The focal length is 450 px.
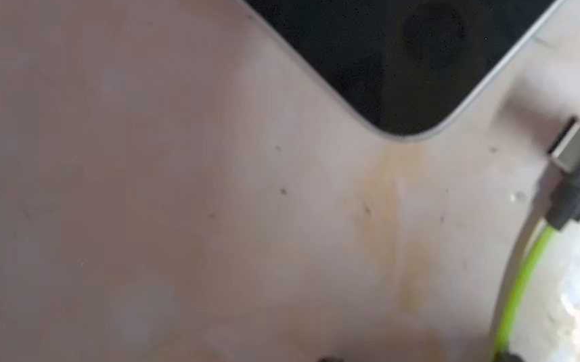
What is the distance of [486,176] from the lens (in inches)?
3.28

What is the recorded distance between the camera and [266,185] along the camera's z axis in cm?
9.8

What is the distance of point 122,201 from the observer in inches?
4.28

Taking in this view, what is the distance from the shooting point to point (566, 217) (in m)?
0.08

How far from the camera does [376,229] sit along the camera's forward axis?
0.305 ft

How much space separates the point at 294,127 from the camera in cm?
9.3

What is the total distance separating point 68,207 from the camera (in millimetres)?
113

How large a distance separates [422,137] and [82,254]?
0.08 meters

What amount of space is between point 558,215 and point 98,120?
9.3 centimetres

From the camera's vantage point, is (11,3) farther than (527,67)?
Yes

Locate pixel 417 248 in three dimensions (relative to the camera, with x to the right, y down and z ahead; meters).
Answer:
(0.026, 0.013, 0.091)

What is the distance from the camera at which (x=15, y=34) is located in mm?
106

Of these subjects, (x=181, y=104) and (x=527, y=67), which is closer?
(x=527, y=67)

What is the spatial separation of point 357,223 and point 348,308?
1.8 centimetres

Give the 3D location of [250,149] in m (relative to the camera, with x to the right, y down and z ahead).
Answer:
(-0.007, -0.006, 0.097)

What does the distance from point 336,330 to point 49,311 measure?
0.209ft

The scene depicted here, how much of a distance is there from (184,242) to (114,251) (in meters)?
0.02

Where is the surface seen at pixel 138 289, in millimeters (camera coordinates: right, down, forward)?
(-30, 21, 113)

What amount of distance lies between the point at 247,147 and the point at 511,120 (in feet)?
0.17

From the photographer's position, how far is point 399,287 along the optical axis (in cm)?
9.5

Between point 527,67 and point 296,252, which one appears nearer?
point 527,67
